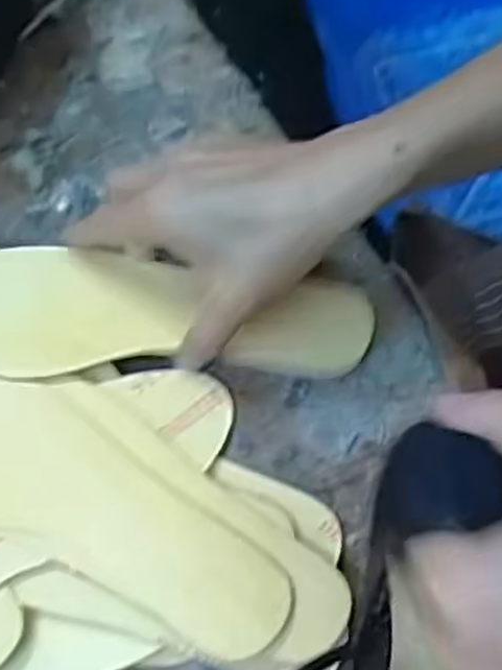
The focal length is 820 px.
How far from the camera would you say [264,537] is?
15.00 inches

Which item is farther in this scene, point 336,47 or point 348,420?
point 336,47

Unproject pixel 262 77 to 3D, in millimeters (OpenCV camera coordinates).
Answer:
(18, -375, 1269)

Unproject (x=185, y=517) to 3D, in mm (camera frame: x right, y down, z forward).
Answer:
(-31, 87, 384)

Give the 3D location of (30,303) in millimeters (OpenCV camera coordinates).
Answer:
(-111, -15, 423)

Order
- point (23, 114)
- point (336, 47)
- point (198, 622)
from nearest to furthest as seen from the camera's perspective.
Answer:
1. point (198, 622)
2. point (23, 114)
3. point (336, 47)

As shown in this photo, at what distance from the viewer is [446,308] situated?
0.526 meters

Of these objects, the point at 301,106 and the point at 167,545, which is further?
the point at 301,106

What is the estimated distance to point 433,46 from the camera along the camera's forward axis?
1275mm

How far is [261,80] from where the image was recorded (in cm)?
127.1

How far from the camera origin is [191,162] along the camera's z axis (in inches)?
14.81

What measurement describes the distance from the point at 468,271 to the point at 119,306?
0.251 metres

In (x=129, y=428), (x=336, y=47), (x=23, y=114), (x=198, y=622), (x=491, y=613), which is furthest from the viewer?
(x=336, y=47)

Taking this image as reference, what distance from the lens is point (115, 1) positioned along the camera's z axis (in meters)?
0.502

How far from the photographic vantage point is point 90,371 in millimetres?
412

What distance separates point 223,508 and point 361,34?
1020 millimetres

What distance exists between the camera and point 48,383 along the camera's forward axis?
40.7 centimetres

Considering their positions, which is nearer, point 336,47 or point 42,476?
point 42,476

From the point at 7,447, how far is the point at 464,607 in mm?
251

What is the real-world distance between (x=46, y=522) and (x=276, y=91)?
1006 millimetres

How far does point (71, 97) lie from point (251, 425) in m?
0.215

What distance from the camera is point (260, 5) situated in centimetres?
136.0

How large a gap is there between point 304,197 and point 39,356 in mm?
156
